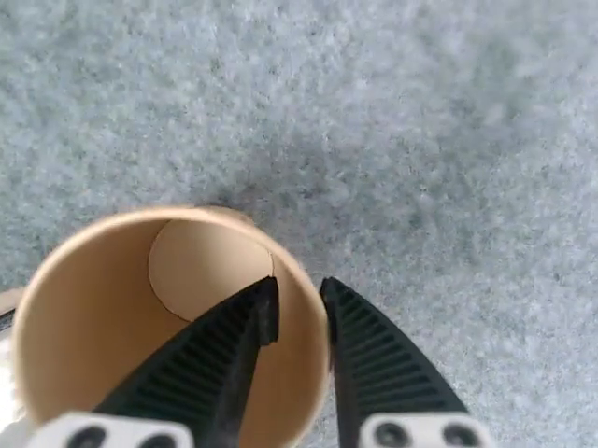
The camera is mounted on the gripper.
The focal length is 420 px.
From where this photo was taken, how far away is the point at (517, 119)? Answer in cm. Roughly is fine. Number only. 21
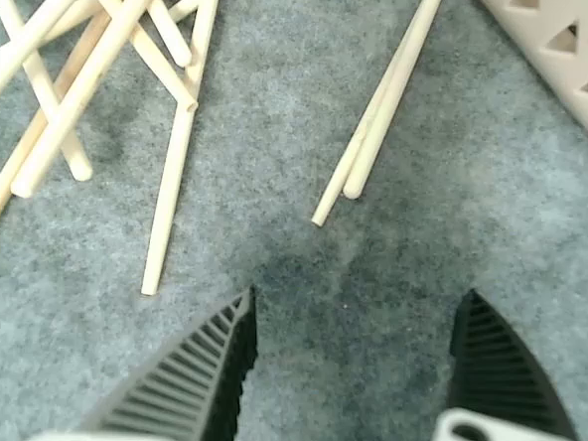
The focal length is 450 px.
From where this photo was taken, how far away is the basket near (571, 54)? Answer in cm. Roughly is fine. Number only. 13
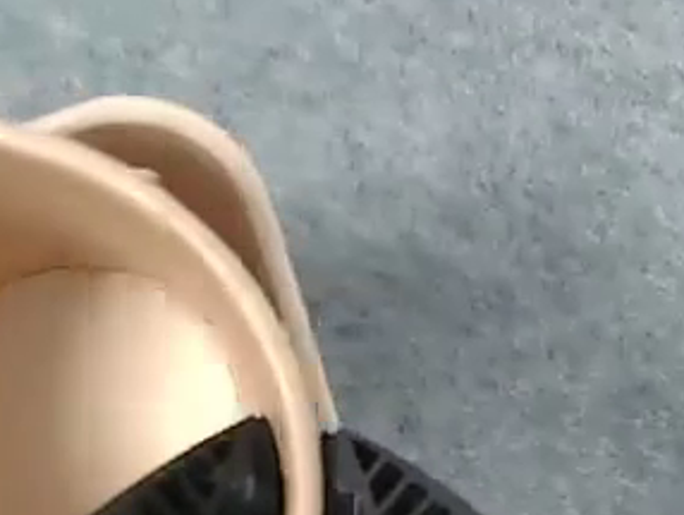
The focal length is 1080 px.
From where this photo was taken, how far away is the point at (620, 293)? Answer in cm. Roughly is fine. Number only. 31
